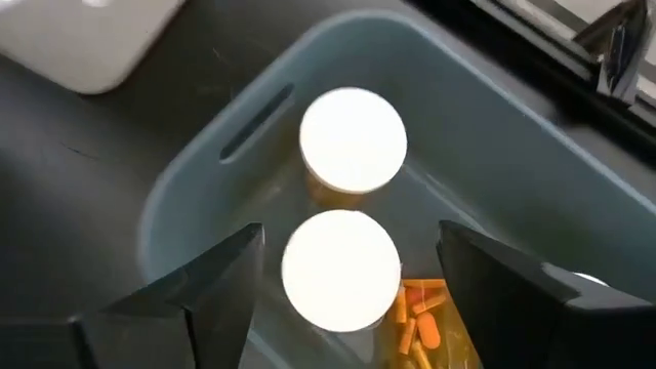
Guess how far the blue-grey bin seen at x=482, y=122 is from the lens. Roughly is fine.

about 155 mm

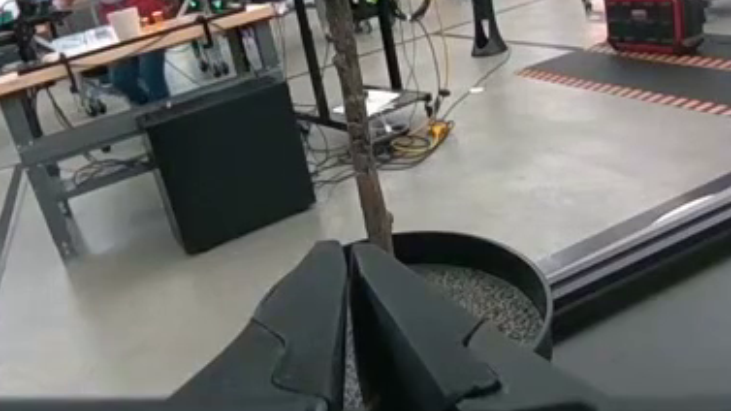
Guess how far pixel x=613, y=342 is from the lens. Roughly is fine.

about 334 mm

